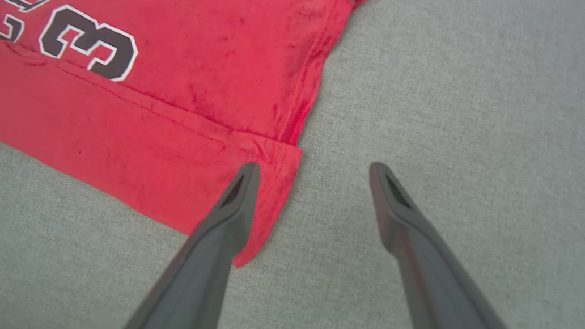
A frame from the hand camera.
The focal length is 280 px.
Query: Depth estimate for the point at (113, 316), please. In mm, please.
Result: Maybe 197 mm.
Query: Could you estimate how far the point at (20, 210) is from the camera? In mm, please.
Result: Maybe 208 mm.
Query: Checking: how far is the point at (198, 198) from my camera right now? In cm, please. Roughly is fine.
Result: I'd estimate 19 cm.
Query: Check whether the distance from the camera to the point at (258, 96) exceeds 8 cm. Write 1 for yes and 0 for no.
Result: 1
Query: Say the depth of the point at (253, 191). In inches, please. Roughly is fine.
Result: 4 in, roughly.
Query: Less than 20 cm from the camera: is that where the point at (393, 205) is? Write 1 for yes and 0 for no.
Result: 1
